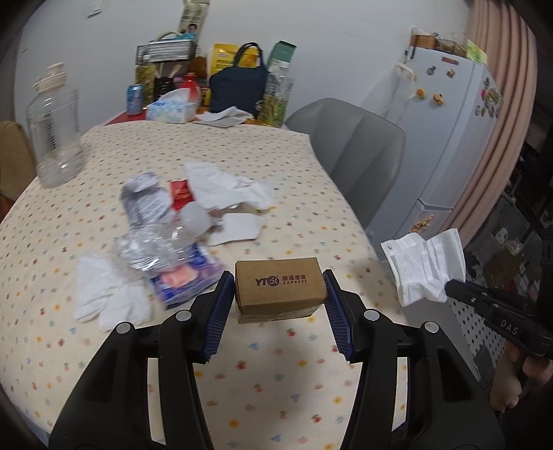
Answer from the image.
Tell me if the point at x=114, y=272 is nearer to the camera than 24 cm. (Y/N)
Y
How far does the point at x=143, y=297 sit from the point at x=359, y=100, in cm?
132.3 cm
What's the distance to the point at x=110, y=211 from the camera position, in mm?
231 mm
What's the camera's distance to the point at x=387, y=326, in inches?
2.6 in
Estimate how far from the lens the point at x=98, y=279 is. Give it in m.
0.146 m
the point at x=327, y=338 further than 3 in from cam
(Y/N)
Y
